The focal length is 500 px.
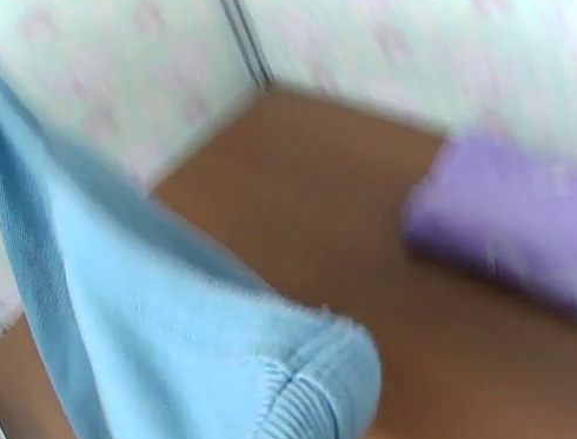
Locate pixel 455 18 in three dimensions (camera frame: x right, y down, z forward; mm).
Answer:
(219, -261, 574)

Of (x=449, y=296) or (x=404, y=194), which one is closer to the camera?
(x=449, y=296)

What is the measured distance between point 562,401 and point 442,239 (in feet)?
0.712

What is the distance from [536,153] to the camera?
58.0 centimetres

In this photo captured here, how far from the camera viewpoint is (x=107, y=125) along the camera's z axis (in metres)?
0.750

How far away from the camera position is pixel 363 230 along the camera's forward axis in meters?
0.588

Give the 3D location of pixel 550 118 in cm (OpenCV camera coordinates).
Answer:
(34.3, -13.4, 56.5)

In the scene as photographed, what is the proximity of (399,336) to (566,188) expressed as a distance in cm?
26.2

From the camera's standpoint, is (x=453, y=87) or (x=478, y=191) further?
(x=453, y=87)

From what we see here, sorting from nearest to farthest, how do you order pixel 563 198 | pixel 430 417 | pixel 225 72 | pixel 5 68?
pixel 430 417 < pixel 563 198 < pixel 5 68 < pixel 225 72

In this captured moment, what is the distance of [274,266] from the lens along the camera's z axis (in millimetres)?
586

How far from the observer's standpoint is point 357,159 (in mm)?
672

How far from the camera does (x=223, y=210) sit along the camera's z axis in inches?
26.53

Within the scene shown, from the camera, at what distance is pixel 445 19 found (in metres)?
0.586

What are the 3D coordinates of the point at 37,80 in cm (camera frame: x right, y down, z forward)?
(-36.1, -20.7, 63.2)

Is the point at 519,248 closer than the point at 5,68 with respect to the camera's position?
Yes

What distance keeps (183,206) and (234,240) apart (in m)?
0.119

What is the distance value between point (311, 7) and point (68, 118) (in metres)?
0.420

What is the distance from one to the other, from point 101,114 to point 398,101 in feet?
1.545

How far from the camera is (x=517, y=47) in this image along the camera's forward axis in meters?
0.534

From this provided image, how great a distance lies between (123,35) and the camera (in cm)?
70.4

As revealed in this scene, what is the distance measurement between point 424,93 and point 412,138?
0.092 metres

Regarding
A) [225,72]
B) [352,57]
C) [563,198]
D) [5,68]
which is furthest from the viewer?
[225,72]
